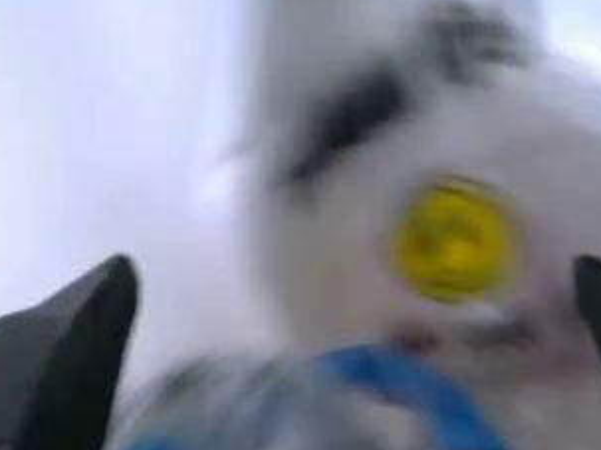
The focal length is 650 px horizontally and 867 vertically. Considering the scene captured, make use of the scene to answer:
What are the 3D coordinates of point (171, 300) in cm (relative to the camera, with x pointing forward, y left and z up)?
(61.7, 12.6, -5.5)

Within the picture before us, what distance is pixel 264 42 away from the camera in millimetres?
419

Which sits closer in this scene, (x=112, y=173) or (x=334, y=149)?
(x=334, y=149)

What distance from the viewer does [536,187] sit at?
0.348 m

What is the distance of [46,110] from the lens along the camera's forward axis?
2.003 feet

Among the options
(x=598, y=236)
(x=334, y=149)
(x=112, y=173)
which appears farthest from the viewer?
(x=112, y=173)

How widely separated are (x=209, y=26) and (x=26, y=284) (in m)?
0.376

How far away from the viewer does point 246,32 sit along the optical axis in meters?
0.414

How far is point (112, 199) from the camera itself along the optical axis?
1.997ft

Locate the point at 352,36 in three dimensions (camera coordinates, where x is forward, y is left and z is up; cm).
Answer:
(44.0, -3.4, 9.4)

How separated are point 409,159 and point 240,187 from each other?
4.51 inches

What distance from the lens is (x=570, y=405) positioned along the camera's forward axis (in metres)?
0.397

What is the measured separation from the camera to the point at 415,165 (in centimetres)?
43.2

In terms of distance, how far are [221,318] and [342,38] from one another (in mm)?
240

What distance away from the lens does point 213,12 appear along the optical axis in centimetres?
48.7

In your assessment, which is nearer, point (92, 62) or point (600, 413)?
point (600, 413)

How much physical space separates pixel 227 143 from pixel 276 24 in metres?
0.068

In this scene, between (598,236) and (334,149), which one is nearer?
(598,236)

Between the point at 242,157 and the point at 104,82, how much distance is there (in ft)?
0.715

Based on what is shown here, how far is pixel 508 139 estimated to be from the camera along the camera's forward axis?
0.347 meters

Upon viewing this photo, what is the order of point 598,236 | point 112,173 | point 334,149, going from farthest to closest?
point 112,173, point 334,149, point 598,236

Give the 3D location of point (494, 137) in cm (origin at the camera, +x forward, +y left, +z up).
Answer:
(35.4, -10.5, 3.5)

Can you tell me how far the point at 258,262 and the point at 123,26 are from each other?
212mm
